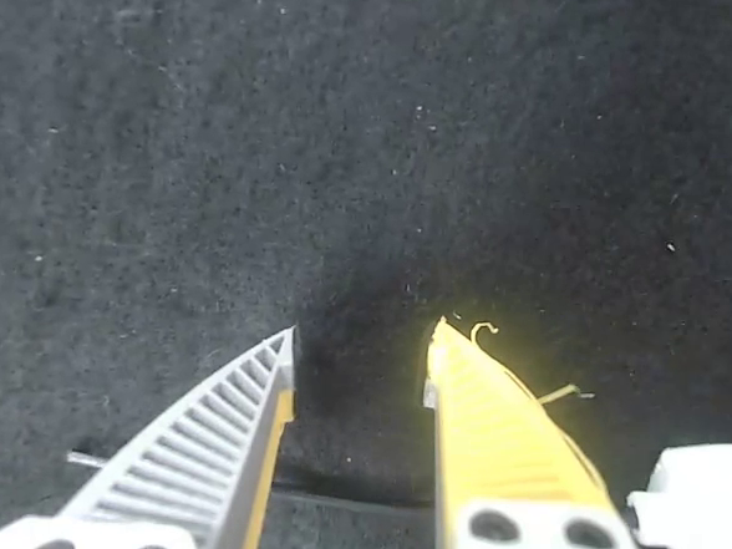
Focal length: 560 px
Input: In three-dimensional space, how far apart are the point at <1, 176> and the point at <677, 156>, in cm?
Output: 14.8
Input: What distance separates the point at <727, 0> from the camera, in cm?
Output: 12.3
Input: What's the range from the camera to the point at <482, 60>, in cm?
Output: 12.2
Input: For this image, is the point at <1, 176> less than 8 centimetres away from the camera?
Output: Nope
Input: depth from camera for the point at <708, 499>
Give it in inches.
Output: 4.8
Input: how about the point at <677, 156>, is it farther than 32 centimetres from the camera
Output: Nope
